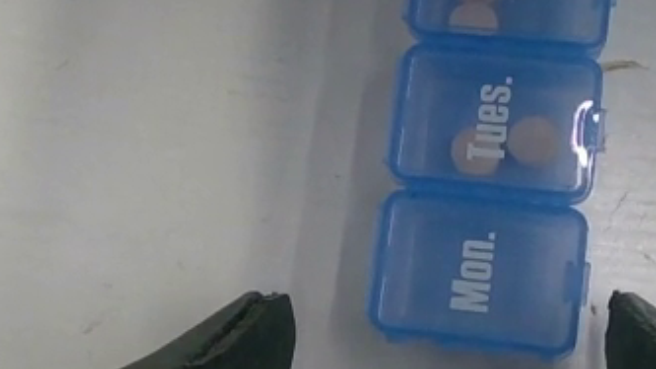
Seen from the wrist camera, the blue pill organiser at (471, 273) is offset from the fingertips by 0.5 cm right.
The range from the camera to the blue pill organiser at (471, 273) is 14.4 cm.
